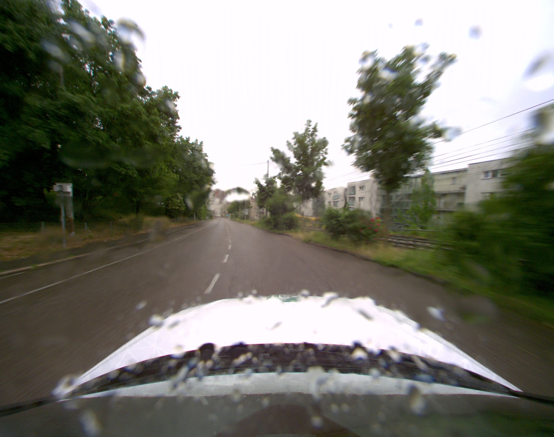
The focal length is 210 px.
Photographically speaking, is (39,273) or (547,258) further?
(39,273)

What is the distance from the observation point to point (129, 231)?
17150 millimetres

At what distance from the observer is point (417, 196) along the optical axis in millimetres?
38907

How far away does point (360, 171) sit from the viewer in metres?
7.19

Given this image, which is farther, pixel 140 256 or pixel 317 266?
pixel 140 256

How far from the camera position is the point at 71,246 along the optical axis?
10557 millimetres

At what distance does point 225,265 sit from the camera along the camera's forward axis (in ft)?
22.1

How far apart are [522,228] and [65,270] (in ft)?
38.4

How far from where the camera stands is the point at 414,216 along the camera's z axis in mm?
31190

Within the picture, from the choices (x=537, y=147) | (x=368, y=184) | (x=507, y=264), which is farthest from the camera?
(x=368, y=184)

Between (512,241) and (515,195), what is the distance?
701 mm

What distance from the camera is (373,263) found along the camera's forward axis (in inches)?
258

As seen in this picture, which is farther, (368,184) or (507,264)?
(368,184)

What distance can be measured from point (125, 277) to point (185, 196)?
2858 cm

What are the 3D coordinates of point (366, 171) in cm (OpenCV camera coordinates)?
(293, -155, 711)

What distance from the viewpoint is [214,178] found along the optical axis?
3716cm

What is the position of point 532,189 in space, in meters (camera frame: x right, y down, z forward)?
(3.72, -0.40, 3.06)

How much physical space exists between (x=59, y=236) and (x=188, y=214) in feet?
107

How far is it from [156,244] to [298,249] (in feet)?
30.2

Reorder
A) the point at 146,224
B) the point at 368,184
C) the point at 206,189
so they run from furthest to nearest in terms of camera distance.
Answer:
the point at 368,184 > the point at 206,189 > the point at 146,224

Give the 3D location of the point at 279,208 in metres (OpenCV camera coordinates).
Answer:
(-0.20, -0.92, 21.03)

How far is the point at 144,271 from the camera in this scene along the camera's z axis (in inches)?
254

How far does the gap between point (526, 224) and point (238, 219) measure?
73.6 meters
